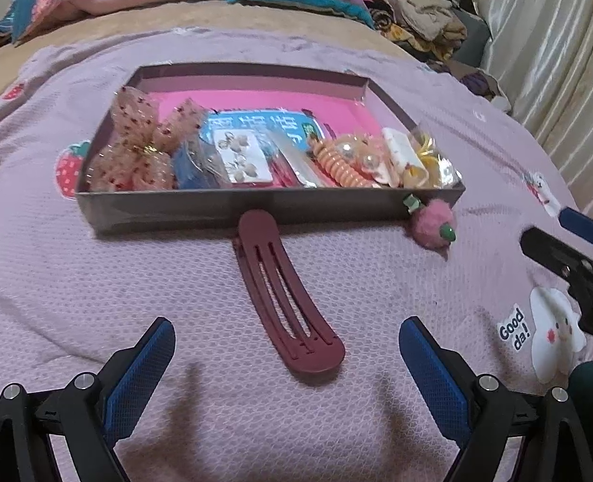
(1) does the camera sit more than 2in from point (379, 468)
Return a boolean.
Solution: true
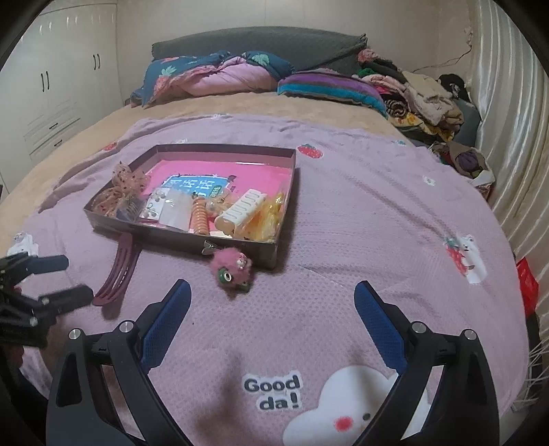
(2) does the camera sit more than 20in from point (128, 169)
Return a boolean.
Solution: false
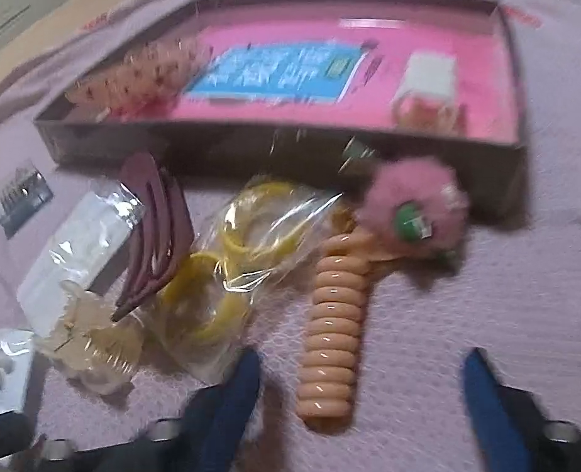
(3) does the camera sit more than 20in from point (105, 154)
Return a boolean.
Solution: false
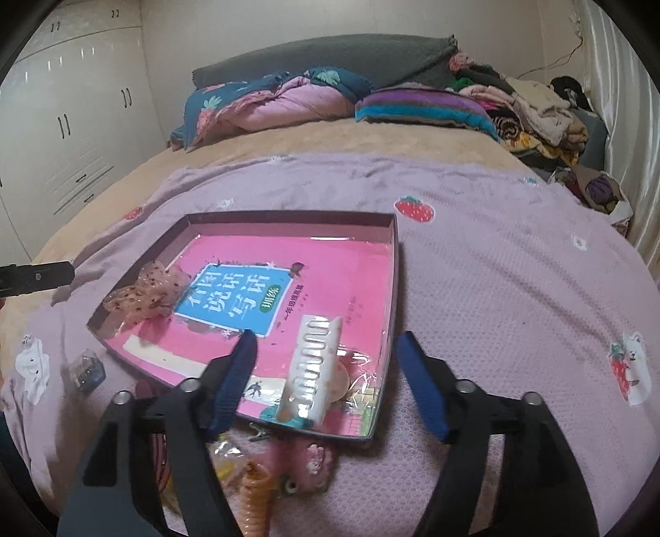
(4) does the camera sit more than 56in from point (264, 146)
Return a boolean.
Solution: false
